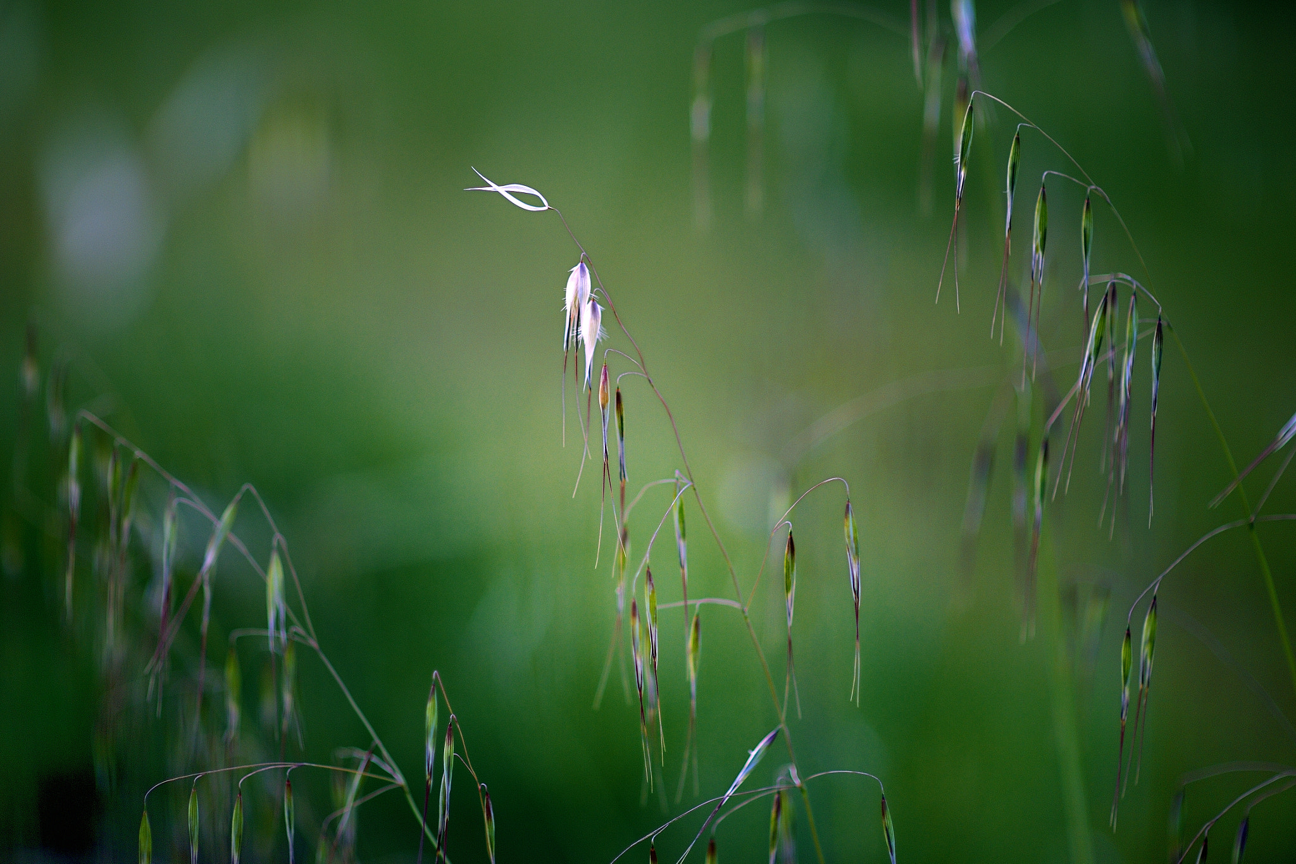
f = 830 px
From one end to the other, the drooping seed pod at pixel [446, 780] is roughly 1.3 in.
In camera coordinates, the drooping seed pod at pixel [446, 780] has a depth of 7.7 in.
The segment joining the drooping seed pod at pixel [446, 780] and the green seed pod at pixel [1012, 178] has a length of 7.5 in.
